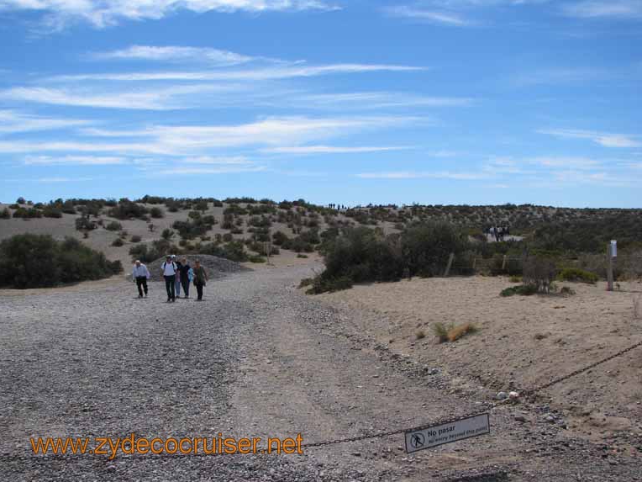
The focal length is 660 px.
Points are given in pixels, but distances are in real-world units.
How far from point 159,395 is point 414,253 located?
20.3m

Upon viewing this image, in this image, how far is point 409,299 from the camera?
20624 millimetres

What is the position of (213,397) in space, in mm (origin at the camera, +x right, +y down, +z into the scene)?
(-1564, 2281, 9686)

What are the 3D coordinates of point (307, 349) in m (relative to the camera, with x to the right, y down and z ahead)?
(-0.29, 2.30, 14.07)

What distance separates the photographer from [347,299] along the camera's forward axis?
23733mm

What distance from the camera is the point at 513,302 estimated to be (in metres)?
17.0

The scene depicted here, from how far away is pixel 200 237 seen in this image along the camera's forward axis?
57938 mm

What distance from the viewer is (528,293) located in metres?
18.4

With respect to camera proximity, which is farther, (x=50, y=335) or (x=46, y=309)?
(x=46, y=309)

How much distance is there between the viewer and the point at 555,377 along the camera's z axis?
9678mm

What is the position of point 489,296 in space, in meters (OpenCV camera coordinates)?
(4.83, 1.59, 19.05)

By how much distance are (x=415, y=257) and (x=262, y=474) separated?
22799 mm

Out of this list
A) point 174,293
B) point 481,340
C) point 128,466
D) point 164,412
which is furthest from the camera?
point 174,293

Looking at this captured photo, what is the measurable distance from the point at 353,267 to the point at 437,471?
22121mm

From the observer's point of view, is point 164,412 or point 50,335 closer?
point 164,412

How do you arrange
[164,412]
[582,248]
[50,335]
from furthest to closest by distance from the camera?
[582,248] → [50,335] → [164,412]

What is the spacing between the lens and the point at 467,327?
13311 millimetres

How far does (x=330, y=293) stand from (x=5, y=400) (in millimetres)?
17992

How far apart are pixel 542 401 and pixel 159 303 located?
1666cm

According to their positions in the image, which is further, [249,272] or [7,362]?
[249,272]

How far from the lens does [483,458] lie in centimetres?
712

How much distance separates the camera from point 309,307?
22327mm

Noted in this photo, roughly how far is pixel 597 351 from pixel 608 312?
336 cm
